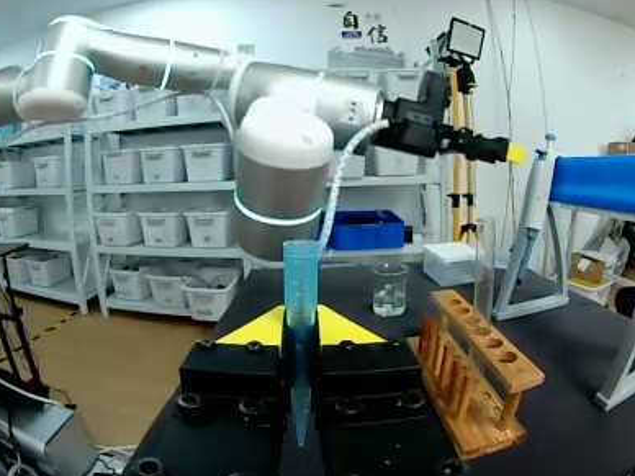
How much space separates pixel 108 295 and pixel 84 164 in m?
1.084

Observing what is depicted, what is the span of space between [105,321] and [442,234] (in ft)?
7.717

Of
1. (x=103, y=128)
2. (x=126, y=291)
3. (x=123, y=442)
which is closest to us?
(x=123, y=442)

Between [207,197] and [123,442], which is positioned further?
[207,197]

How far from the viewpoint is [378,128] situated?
380mm

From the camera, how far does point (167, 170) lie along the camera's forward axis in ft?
6.698

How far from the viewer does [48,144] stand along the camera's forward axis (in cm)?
237.9

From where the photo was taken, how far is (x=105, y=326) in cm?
201.4

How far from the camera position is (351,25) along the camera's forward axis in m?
2.280

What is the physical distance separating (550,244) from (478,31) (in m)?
1.826

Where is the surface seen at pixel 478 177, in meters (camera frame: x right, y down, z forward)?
(1.283, -0.441, 2.500)

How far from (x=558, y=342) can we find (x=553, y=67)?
10.213ft

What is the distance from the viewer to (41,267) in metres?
2.182

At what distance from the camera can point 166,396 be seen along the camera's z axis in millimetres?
1398

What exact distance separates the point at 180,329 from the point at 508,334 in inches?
80.56

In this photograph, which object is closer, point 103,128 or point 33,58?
point 103,128

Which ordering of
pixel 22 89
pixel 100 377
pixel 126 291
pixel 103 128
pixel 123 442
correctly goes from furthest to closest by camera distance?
1. pixel 126 291
2. pixel 103 128
3. pixel 100 377
4. pixel 123 442
5. pixel 22 89

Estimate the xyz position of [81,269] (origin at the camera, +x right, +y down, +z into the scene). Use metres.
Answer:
(-1.873, 0.323, 2.295)

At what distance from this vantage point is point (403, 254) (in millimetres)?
2464

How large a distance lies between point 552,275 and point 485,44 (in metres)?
2.029

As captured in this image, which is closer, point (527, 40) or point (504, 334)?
point (504, 334)

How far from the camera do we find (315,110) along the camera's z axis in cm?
38.2

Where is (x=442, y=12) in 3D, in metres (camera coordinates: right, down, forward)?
(1.061, -1.794, 2.243)
